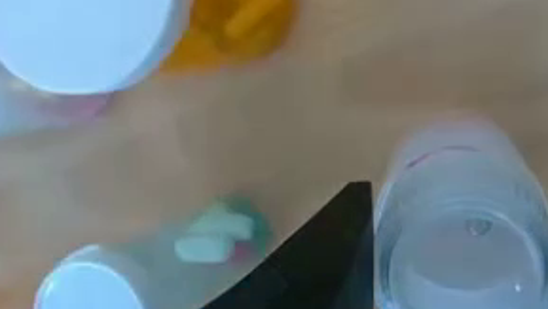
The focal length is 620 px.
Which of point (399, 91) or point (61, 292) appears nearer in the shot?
point (61, 292)

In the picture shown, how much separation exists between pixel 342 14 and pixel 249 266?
0.075 meters

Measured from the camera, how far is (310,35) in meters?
0.169

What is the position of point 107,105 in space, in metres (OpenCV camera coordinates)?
(-0.048, -0.015, 0.197)

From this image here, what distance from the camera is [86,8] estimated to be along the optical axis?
117 millimetres

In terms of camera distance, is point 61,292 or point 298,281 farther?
point 61,292

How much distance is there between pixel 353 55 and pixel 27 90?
0.274 feet

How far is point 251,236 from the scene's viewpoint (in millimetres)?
180

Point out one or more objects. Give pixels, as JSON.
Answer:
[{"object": "clear bottle", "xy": [469, 245]}]

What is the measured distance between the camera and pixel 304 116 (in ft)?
0.569

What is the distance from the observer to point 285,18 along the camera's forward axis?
167 mm

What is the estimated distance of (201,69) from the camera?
177 mm

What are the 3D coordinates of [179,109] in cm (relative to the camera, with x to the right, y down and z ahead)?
(-2.6, -1.4, 18.8)

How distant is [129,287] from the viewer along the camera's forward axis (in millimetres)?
128

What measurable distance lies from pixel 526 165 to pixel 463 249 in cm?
7.2

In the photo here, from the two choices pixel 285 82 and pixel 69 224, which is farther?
pixel 69 224

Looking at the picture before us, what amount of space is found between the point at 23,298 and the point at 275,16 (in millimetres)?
126

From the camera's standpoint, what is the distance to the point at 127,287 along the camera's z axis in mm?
128
